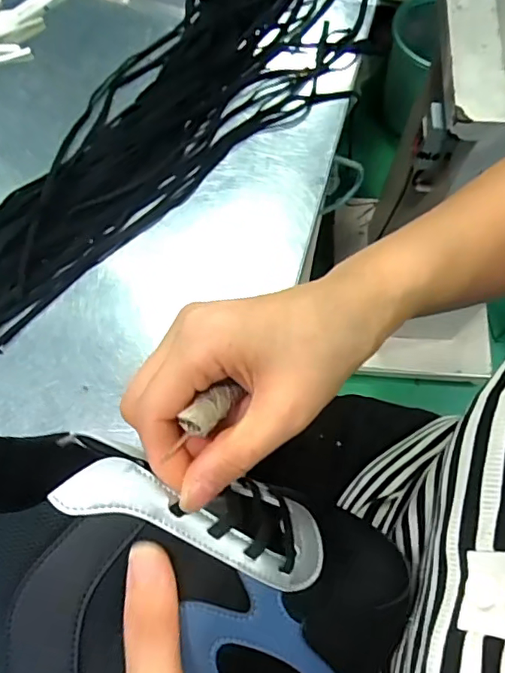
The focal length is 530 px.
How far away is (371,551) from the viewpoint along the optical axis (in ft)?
0.906

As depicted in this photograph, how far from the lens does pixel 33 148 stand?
46.9 cm

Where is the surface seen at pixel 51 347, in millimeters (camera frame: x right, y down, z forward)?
(-156, 9, 401)

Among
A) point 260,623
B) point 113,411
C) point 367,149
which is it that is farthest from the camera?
point 367,149

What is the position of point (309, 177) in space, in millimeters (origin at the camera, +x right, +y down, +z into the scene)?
(48, -135, 466)

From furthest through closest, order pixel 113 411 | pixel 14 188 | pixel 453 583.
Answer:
pixel 14 188, pixel 113 411, pixel 453 583

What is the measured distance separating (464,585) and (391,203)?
4.055ft

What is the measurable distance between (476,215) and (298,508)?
179 millimetres

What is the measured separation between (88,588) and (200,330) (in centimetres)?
11.4

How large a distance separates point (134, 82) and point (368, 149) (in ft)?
3.333

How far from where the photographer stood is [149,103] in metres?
0.477

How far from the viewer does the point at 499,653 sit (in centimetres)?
16.9

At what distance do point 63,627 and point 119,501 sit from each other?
5.3 cm

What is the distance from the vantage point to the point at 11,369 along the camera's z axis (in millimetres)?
393

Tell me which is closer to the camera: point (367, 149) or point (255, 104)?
point (255, 104)

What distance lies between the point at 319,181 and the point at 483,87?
351 millimetres

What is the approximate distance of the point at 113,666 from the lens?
0.199m

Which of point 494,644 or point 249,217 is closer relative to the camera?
point 494,644

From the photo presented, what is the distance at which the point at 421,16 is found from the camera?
1.437 meters

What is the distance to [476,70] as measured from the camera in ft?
2.254

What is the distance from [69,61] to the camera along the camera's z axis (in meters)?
0.519

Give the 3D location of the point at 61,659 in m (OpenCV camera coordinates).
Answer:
(-0.075, 0.128, 0.197)

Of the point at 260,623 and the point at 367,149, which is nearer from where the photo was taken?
the point at 260,623
